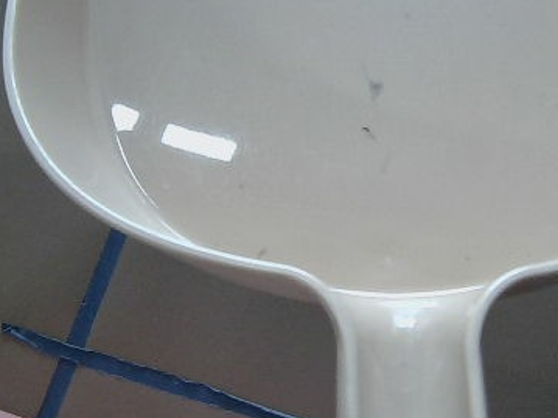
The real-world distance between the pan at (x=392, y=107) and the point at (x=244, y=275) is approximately 9.1 cm.
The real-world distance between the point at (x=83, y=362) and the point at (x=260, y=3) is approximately 23.7 cm.
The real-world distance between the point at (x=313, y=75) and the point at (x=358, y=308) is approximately 11.0 cm.
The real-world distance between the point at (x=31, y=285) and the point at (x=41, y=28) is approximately 21.5 cm.
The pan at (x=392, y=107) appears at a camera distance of 23.7 cm.
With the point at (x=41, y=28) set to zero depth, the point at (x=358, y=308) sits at -7.4 cm.
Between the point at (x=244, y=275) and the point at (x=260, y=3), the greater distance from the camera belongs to the point at (x=260, y=3).
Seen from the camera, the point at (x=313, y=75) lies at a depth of 24.3 cm.
